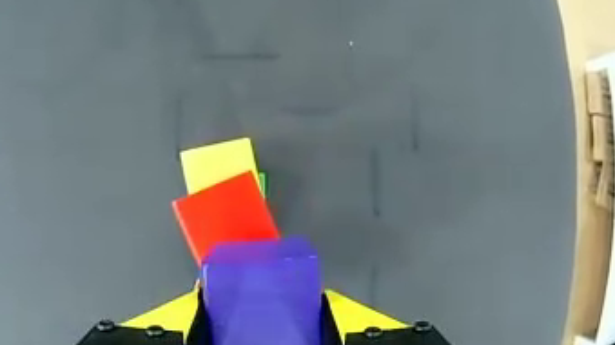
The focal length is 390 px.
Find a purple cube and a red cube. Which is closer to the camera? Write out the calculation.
Purple cube: pixel (262, 300), depth ~ 9.5 cm
Red cube: pixel (224, 216), depth ~ 12.8 cm
Compare the depths: 9.5 < 12.8
Closer: purple cube
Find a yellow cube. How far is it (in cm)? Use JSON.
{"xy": [216, 164], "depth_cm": 15.9}
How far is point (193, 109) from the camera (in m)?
0.247
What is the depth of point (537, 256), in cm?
27.0
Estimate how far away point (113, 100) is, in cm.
24.1
